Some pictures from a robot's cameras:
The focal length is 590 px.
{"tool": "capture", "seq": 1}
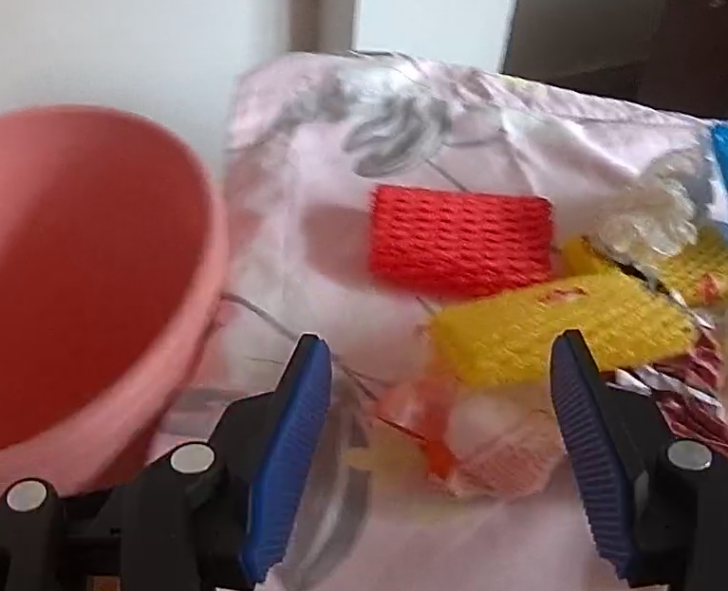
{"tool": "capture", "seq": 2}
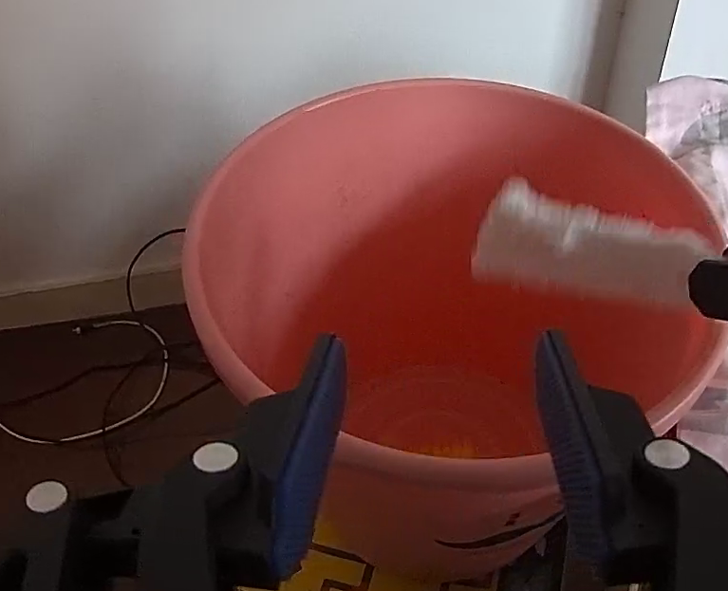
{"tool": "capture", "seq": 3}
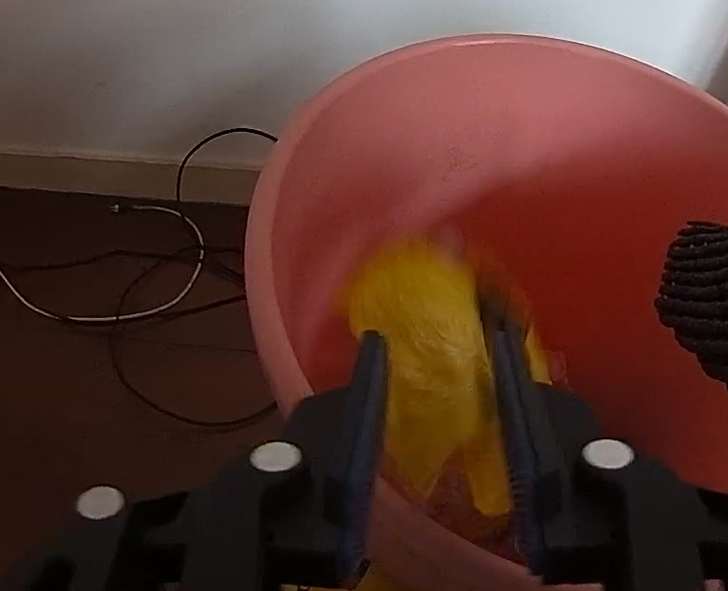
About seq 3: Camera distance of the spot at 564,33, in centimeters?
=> The z-distance from the camera to the spot at 564,33 is 60.5 cm.
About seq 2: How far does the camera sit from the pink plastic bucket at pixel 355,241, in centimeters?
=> Judging by eye, the pink plastic bucket at pixel 355,241 is 34.7 cm from the camera.
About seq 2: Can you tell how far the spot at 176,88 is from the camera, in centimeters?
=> The spot at 176,88 sits 64.7 cm from the camera.
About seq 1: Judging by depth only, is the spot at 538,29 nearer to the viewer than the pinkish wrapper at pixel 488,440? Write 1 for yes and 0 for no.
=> 0
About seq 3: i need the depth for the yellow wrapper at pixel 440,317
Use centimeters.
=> The estimated depth of the yellow wrapper at pixel 440,317 from the camera is 13.9 cm.
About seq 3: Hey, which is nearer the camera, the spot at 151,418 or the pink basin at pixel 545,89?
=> Comparing the spot at 151,418 with the pink basin at pixel 545,89, the nearer to the camera is the pink basin at pixel 545,89.
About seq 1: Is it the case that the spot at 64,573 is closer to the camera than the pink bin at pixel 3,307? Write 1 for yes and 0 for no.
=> 1
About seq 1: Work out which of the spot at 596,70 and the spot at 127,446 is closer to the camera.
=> Looking at the spot at 596,70 and the spot at 127,446, the camera sits closer to the spot at 127,446.
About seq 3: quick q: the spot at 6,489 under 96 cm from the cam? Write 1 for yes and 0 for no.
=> 1
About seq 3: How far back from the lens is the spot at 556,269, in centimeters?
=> The z-distance from the camera to the spot at 556,269 is 30.6 cm.
